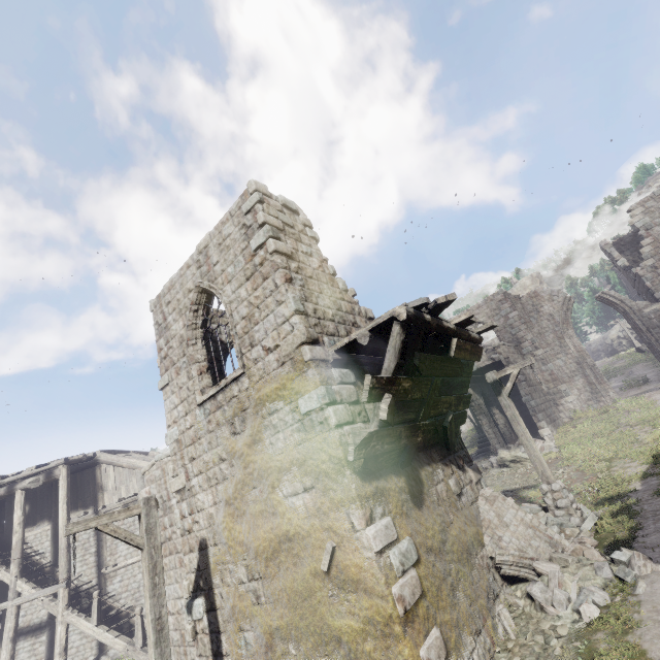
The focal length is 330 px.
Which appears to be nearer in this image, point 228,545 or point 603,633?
point 603,633

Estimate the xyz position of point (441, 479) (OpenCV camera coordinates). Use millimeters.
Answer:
(2718, 3620, 8016)

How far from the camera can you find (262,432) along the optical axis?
718cm

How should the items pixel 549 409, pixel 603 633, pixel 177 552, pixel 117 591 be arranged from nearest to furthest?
pixel 603 633 → pixel 177 552 → pixel 117 591 → pixel 549 409

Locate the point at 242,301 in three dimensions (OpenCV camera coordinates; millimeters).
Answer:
(-2168, -706, 8211)

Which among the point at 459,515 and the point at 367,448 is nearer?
the point at 367,448

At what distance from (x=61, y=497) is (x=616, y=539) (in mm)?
21946

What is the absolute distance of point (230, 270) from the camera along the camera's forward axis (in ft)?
28.6

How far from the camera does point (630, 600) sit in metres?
5.83

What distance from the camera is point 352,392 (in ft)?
22.8

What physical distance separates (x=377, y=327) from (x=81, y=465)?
2105cm

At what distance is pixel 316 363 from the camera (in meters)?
6.64

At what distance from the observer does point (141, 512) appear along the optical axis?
6.66 m

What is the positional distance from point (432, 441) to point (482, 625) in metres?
3.50

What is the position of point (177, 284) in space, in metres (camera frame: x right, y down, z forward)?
(-4.83, -1.46, 10.48)

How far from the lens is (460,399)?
939 cm

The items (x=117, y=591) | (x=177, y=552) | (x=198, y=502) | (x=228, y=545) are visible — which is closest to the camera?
(x=228, y=545)

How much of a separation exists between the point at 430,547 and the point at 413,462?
1605 millimetres

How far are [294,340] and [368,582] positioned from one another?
432 centimetres

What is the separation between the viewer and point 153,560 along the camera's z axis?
638 cm

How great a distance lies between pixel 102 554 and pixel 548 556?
2017 centimetres

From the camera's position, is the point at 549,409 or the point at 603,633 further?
the point at 549,409

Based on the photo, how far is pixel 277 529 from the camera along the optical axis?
655 cm
